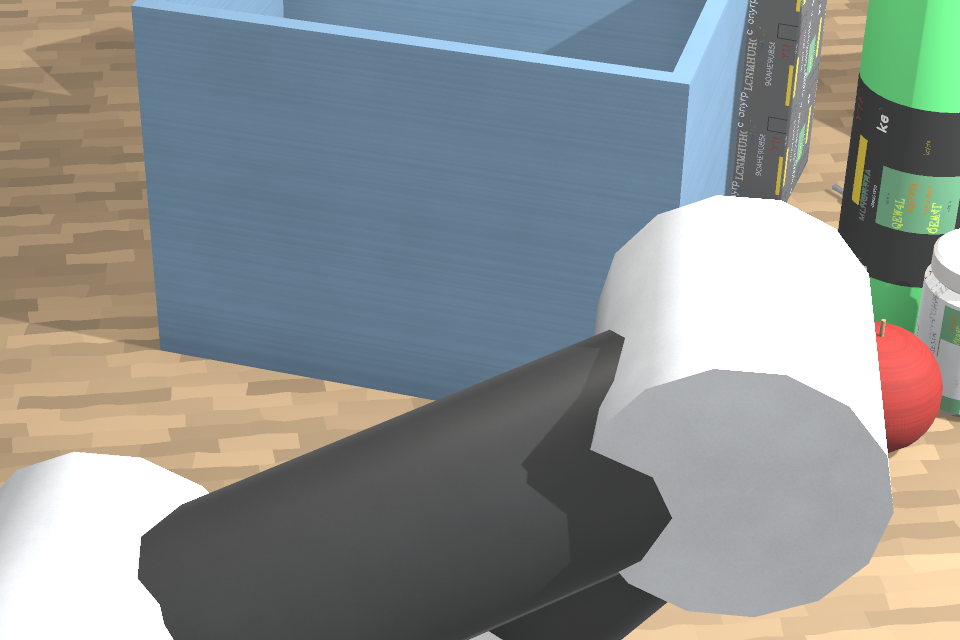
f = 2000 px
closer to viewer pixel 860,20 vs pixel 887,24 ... Pixel 887,24.
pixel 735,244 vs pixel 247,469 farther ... Pixel 247,469.
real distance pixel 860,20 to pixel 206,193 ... 67.7 cm.
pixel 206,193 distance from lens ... 110.7 cm.
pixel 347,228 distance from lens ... 109.3 cm.
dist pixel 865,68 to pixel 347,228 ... 30.9 cm.
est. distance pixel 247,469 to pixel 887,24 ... 42.8 cm.
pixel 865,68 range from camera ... 113.6 cm.
